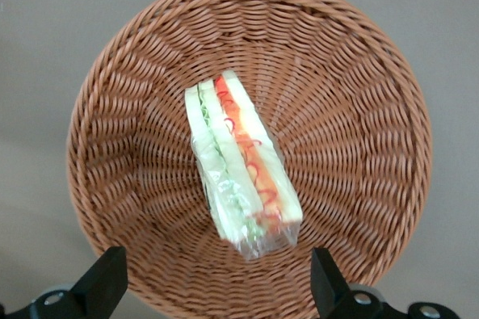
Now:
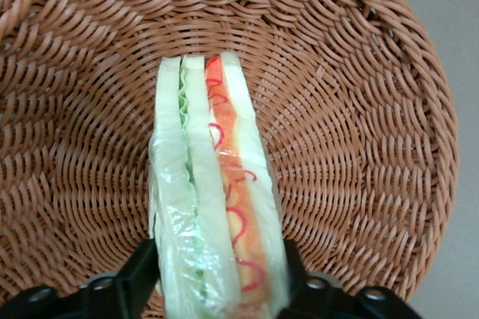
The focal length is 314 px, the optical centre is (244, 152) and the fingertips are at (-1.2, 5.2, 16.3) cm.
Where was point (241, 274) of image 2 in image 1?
[261, 197]
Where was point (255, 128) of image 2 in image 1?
[255, 113]
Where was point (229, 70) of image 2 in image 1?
[230, 82]
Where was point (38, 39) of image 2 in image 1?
[110, 104]
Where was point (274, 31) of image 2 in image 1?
[255, 45]
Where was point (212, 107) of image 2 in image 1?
[224, 108]
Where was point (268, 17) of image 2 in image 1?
[247, 37]
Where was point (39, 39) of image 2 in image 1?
[110, 104]
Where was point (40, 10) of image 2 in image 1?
[107, 85]
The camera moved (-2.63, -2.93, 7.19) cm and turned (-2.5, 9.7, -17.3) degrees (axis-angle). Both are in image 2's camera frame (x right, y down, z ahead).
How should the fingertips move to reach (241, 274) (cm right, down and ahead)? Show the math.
In image 1: (261, 197)
Lens distortion: small
Corrected for the turn = (261, 197) rotated by (2.5, -9.7, 17.3) degrees = (196, 179)
Parallax in y = 179 - 274 = -95 px
Pixels from centre = 179 - 152 = 27 px
Depth = (focal length × move down - pixels from centre × move ahead) / parallax = (314 × (-2.93) - 27 × 7.19) / (-95) = (-920.02 - 194.13) / (-95) = -1114.15 / (-95) = 11.7 cm
Right of the camera = (x - centre x) × depth / focal length = (241 - 244) × 11.7 / 314 = -0.1 cm
Down from the camera = (y - centre y) × depth / focal length = (274 - 152) × 11.7 / 314 = 4.5 cm
Offset = (right, down, depth) - fingertips = (-0.1, 4.5, 11.7) - (-1.2, 5.2, 16.3) = (1.1, -0.7, -4.6) cm
If I closed now, would that point be between the fingertips? maybe
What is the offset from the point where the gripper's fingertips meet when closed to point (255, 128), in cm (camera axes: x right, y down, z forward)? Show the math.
In image 1: (255, 113)
Lens distortion: small
Corrected for the turn = (255, 113) rotated by (2.5, -9.7, 17.3) degrees = (216, 96)
Parallax in x = 216 - 255 = -39 px
Pixels from centre = 216 - 244 = -28 px
Depth = (focal length × move right - pixels from centre × move ahead) / parallax = (314 × (-2.63) - (-28) × 7.19) / (-39) = (-825.82 - (-201.32)) / (-39) = -624.5 / (-39) = 16.0 cm
Right of the camera = (x - centre x) × depth / focal length = (255 - 244) × 16.0 / 314 = 0.6 cm
Down from the camera = (y - centre y) × depth / focal length = (128 - 152) × 16.0 / 314 = -1.2 cm
Offset = (right, down, depth) - fingertips = (0.6, -1.2, 16.0) - (-1.2, 5.2, 16.3) = (1.8, -6.4, -0.3) cm
If I closed now, would that point be between the fingertips? no
